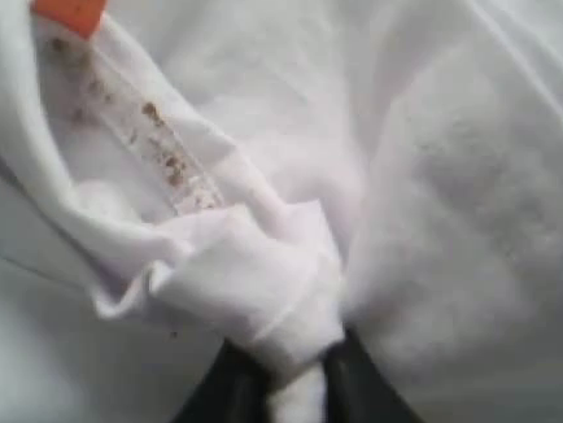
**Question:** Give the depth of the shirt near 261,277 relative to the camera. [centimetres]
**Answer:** about 10.8 cm

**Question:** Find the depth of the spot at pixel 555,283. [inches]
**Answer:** about 4.7 in

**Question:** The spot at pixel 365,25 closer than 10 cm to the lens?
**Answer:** no

